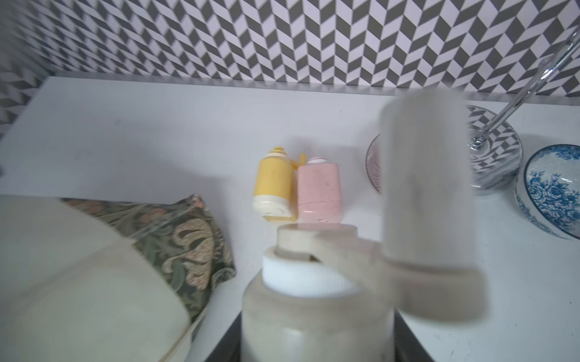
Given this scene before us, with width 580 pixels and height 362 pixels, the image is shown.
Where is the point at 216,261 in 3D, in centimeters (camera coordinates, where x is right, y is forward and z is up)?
(-10.4, 26.7, -9.5)

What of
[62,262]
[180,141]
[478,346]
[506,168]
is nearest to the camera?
[62,262]

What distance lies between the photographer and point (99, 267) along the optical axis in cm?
16.9

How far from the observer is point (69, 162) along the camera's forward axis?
0.387 m

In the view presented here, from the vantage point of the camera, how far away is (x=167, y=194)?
0.346 metres

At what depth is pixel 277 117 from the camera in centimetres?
39.8

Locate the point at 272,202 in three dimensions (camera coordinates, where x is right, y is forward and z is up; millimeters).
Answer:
(-28, 248, -20)

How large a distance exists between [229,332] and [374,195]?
0.970 feet

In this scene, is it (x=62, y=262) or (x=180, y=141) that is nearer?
(x=62, y=262)

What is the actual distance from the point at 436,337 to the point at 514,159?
0.903 ft

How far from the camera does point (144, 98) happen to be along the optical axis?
0.444m

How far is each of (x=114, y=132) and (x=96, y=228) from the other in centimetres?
32.1

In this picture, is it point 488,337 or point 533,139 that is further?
point 533,139

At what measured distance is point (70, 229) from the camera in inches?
6.87

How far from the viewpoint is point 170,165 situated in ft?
1.206

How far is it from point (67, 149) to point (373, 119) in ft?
1.968

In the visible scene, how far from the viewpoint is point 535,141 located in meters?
0.345
